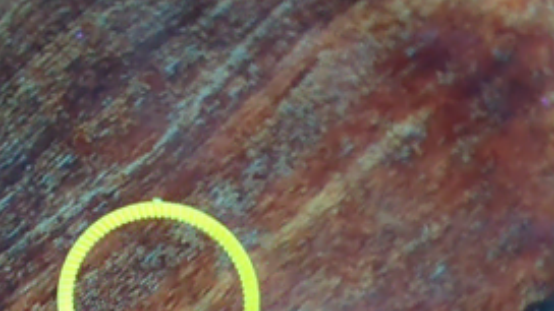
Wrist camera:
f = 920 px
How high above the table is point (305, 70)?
roughly 0.0 centimetres
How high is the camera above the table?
roughly 37.5 centimetres
